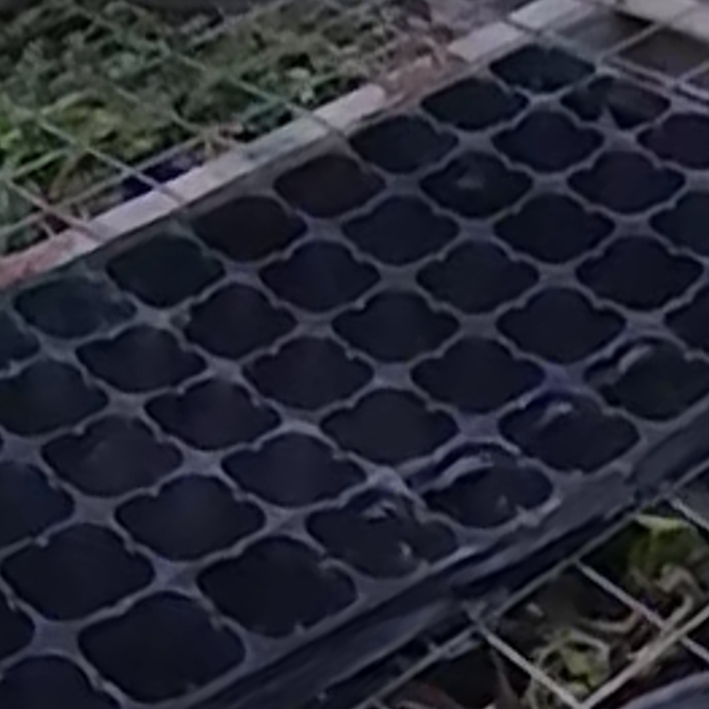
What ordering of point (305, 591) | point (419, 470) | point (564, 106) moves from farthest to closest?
point (564, 106) > point (419, 470) > point (305, 591)

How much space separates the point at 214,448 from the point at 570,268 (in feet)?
0.69

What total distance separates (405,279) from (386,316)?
0.093 feet

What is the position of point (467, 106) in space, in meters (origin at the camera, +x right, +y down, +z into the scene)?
(0.060, -0.133, 0.876)

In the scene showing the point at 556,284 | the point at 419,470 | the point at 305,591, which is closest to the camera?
the point at 305,591

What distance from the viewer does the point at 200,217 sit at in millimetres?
809

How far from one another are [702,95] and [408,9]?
27.4 cm

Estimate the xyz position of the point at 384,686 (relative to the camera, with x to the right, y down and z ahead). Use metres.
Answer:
(0.011, 0.124, 0.594)

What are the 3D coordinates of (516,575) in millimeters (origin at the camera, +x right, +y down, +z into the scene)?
(62, 85, 614)

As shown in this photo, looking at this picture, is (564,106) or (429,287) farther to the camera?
(564,106)

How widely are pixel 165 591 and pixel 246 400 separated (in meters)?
0.14

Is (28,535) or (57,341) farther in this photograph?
(57,341)

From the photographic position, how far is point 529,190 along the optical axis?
810mm

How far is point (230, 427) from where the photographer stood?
658mm

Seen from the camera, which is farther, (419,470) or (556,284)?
(556,284)

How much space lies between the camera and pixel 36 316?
0.72 m

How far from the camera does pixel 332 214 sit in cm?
79.5

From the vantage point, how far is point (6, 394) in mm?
669

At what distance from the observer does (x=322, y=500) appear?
2.043ft

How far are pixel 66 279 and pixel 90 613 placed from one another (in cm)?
23.4

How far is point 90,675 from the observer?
20.68 inches

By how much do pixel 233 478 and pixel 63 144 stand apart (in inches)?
86.51

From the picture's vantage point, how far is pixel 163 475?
0.63m
